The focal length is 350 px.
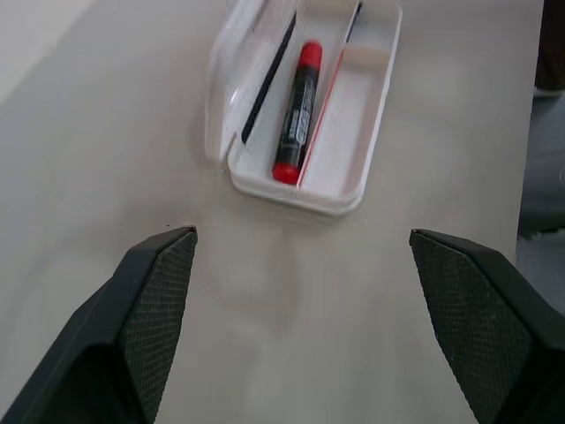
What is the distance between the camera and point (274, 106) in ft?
0.822

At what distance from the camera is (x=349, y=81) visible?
9.97 inches

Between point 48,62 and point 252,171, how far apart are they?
0.752ft

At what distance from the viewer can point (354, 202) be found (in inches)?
8.00

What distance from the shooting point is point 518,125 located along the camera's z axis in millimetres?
227

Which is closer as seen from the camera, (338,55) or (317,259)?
(317,259)

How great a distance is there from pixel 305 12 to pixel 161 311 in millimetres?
289

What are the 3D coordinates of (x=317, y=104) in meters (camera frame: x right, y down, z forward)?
(0.025, -0.077, 0.248)

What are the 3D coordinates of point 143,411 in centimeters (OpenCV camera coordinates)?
(-2.6, 3.7, 6.4)

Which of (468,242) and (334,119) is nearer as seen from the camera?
(468,242)

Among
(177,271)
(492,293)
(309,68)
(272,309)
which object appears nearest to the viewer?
(492,293)

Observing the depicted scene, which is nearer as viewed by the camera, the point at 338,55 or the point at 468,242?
the point at 468,242

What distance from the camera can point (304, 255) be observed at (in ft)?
0.660

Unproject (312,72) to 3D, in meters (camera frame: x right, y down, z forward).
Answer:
(0.020, -0.097, 0.238)

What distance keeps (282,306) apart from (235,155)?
0.101m

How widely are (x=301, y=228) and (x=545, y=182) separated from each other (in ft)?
1.110

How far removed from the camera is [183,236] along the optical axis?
9.5cm

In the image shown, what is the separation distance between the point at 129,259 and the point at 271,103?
0.201m

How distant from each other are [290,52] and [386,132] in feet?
0.339

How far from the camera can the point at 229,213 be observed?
218 millimetres

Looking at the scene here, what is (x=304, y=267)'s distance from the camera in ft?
0.649

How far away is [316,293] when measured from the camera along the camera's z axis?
0.189 m

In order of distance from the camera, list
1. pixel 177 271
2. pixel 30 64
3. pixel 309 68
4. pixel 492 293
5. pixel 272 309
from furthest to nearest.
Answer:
pixel 30 64 → pixel 309 68 → pixel 272 309 → pixel 177 271 → pixel 492 293
